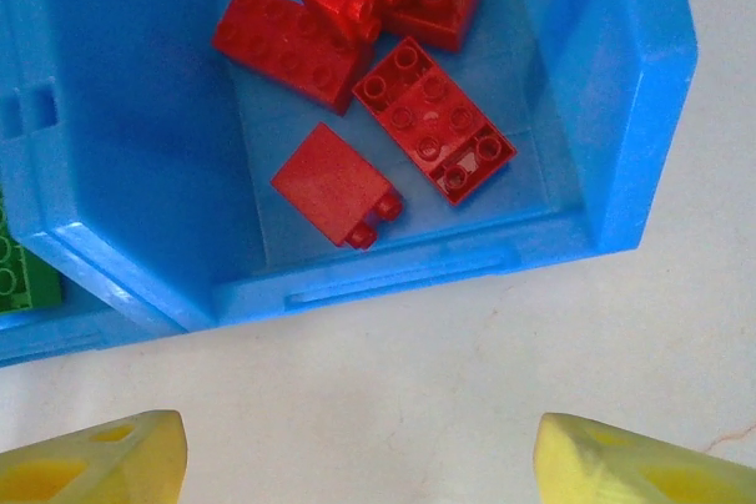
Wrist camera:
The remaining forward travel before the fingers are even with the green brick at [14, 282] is 133 mm.
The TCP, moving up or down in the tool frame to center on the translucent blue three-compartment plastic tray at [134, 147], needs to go 36 mm up.
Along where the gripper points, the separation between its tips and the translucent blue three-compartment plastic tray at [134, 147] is 79 mm.
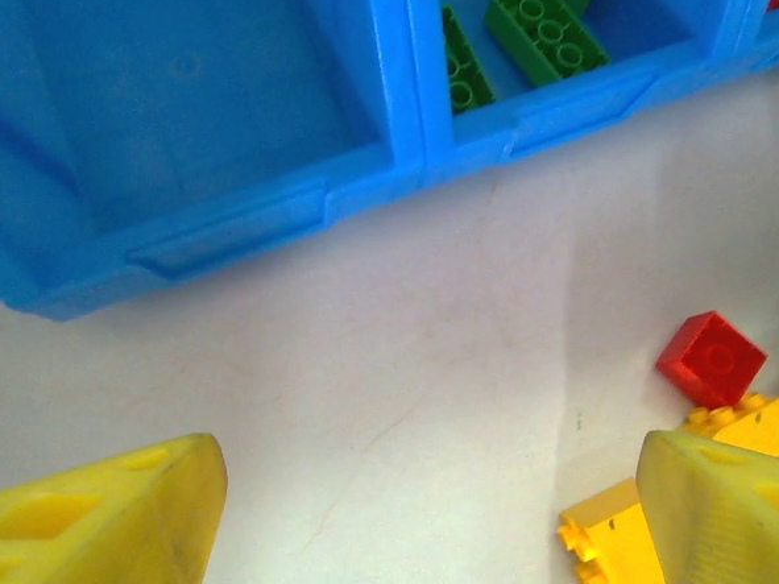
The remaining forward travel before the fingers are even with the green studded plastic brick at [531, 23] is 222 mm.
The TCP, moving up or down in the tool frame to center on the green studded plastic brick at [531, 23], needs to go 70 mm up.
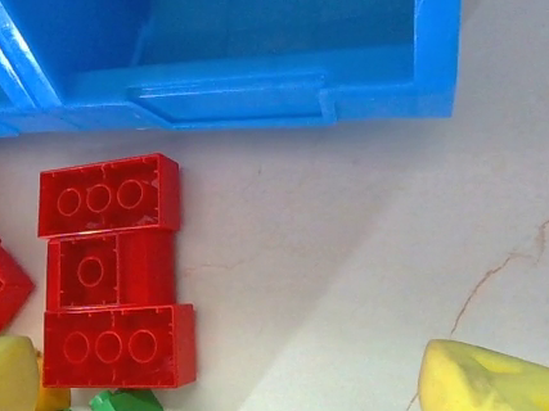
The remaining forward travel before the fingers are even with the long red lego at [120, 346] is 84 mm.
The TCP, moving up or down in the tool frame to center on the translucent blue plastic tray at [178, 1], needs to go 39 mm up.
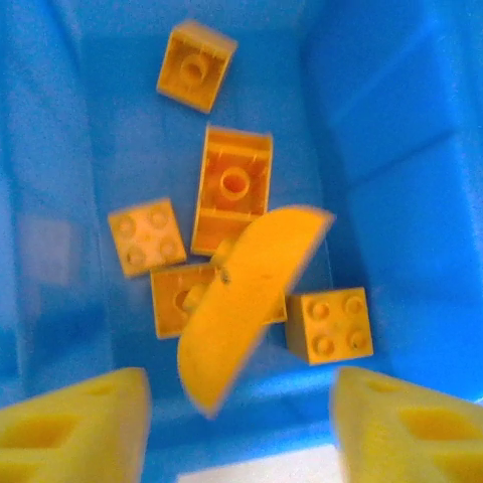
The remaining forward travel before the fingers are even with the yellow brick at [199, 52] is 154 mm.
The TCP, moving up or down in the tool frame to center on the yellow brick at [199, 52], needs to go 71 mm up.
